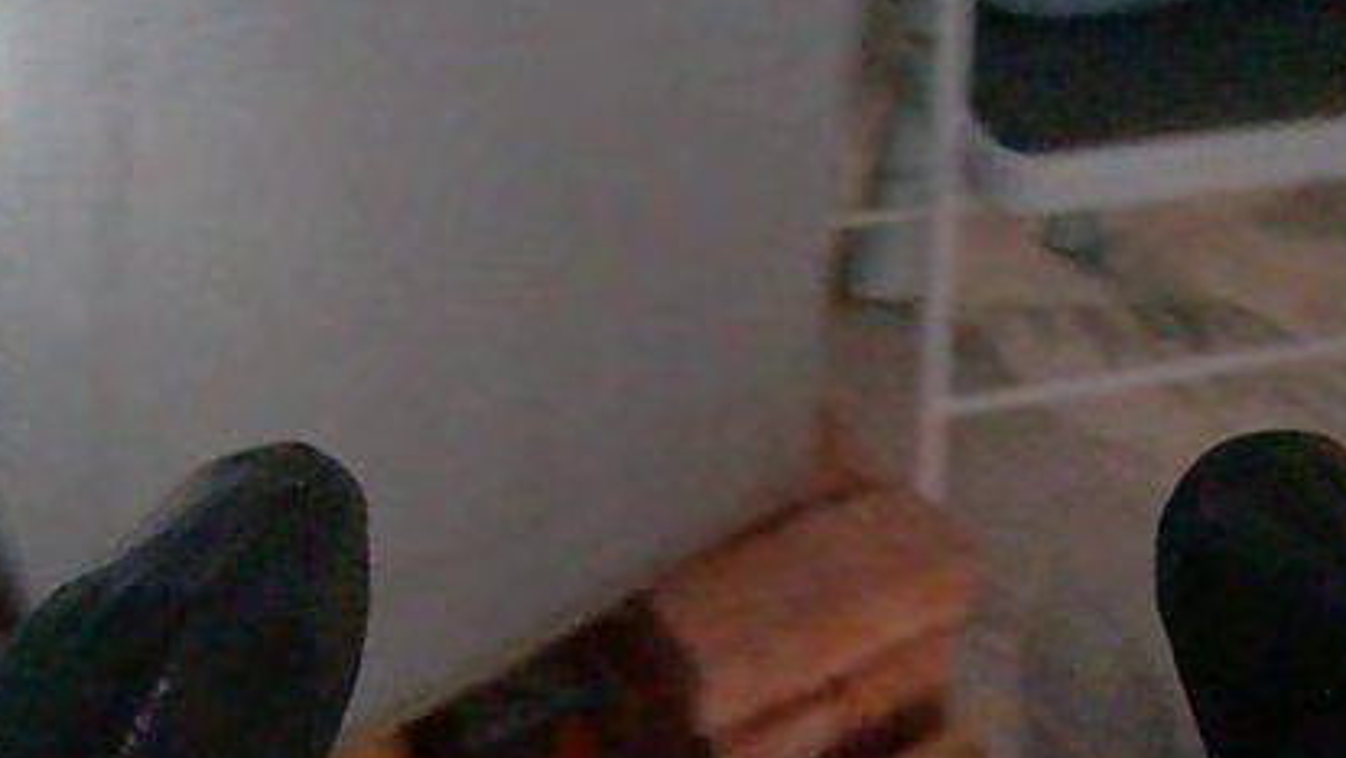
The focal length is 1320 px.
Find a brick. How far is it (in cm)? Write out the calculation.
Pixel: (801, 603)
Endpoints: (779, 528), (844, 670)
Apparent size = √((844 - 779)² + (670 - 528)²) = 156 px
True size ≈ 9.6 cm
Distance = focal length · true size / apparent size = 1320 · 9.6 / 156 = 81.2 cm
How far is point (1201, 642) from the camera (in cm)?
9.6
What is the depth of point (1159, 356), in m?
1.246
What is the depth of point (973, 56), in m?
0.861
